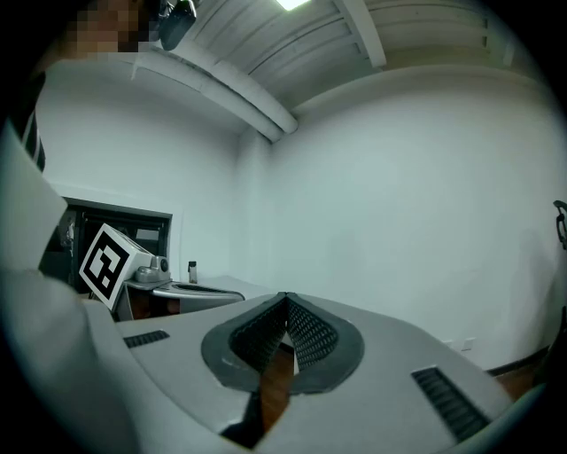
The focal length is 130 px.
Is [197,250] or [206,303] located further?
[197,250]

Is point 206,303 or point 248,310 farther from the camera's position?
point 206,303

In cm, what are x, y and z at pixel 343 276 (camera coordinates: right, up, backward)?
(40.7, -35.0, -88.6)

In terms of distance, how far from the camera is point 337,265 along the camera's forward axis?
3.026 ft

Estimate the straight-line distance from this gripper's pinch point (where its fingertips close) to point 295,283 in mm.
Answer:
1111

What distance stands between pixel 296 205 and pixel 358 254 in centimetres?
65.9

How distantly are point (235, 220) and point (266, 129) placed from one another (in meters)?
1.080

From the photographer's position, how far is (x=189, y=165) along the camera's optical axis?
110.5cm

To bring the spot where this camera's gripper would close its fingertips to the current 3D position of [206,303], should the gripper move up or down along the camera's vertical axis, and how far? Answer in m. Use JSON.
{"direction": "down", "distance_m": 0.031}

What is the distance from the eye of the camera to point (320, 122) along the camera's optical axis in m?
1.115

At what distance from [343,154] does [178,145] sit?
1564 millimetres

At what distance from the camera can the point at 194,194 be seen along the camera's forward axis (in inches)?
45.22

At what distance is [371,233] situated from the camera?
80.2 centimetres

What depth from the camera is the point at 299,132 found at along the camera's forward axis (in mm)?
1262

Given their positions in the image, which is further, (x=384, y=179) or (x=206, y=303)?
(x=384, y=179)

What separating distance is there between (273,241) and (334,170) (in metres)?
0.857

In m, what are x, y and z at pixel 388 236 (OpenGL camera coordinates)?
(0.651, -0.057, -0.733)

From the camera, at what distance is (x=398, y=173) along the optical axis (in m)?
0.709

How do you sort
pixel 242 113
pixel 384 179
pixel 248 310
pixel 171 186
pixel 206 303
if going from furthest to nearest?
pixel 242 113, pixel 171 186, pixel 384 179, pixel 206 303, pixel 248 310

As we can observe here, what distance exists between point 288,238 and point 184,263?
0.991 meters

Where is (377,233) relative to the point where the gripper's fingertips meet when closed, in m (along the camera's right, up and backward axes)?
(0.605, 0.012, -0.671)

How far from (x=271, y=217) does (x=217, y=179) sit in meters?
0.754

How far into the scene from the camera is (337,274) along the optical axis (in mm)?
912

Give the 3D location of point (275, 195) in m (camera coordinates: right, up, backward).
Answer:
(-0.118, 0.332, -1.367)

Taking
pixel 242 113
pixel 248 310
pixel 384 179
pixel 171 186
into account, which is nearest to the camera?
pixel 248 310

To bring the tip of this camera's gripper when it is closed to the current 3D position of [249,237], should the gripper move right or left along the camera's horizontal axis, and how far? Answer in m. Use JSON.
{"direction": "left", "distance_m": 0.332}

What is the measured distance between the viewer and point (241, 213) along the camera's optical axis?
1.314 metres
